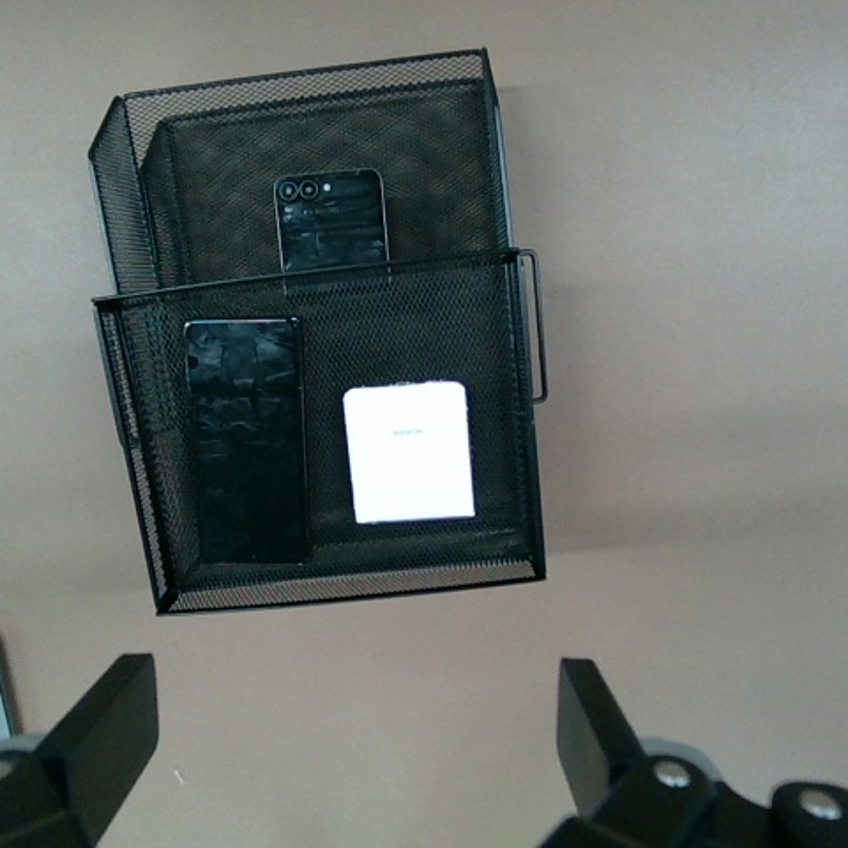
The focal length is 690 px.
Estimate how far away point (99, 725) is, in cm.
12.2
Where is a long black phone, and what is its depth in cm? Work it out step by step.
Pixel: (248, 440)
Endpoints: (241, 320), (252, 562)
Size in pixels = sqrt((252 - 241)^2 + (562 - 320)^2) = 242 px
Real size ≈ 15.5 cm
Depth = focal length * real size / size in pixels = 690 * 15.5 / 242 = 44.2 cm
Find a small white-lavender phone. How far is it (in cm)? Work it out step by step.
Pixel: (408, 453)
Endpoints: (403, 384), (413, 520)
Size in pixels = sqrt((413 - 403)^2 + (520 - 384)^2) = 136 px
Real size ≈ 8.4 cm
Depth = focal length * real size / size in pixels = 690 * 8.4 / 136 = 42.6 cm
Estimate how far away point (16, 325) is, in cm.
55.2
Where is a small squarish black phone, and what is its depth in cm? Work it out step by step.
Pixel: (331, 219)
Endpoints: (278, 225), (384, 214)
Size in pixels = sqrt((384 - 278)^2 + (225 - 214)^2) = 107 px
Real size ≈ 7.0 cm
Depth = focal length * real size / size in pixels = 690 * 7.0 / 107 = 45.1 cm
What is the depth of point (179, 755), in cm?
62.4
